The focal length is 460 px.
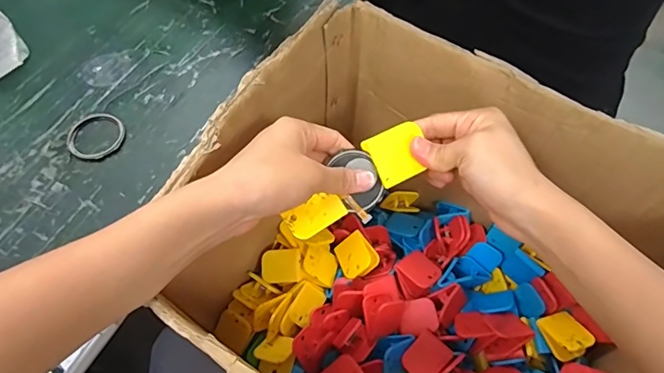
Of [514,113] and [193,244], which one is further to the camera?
[514,113]

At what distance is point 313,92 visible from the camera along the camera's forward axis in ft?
1.408

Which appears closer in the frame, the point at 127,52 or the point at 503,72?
the point at 503,72

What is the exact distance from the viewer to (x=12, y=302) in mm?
212

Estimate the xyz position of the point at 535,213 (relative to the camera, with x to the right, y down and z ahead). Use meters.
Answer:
(0.126, 0.017, 0.288)

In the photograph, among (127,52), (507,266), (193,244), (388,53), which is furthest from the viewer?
(507,266)

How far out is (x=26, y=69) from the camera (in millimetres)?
440

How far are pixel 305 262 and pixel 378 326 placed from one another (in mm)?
101

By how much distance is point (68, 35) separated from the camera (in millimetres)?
468

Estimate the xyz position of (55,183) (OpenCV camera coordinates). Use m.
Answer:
(-0.226, -0.002, 0.378)

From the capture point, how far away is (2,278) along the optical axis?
219 mm

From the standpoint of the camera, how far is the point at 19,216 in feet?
1.186

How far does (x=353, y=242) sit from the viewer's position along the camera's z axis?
49.7 cm

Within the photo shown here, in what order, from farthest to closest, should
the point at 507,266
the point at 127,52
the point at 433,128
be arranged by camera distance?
the point at 507,266 → the point at 127,52 → the point at 433,128

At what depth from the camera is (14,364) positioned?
0.216 m

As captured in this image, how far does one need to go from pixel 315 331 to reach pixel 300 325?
0.70 inches

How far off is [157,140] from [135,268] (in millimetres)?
185

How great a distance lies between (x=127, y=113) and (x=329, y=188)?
0.217 meters

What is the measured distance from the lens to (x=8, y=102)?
1.373 ft

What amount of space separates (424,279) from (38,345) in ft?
1.161

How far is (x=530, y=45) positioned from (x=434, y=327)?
299 millimetres

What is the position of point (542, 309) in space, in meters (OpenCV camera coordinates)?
(0.213, 0.124, 0.468)
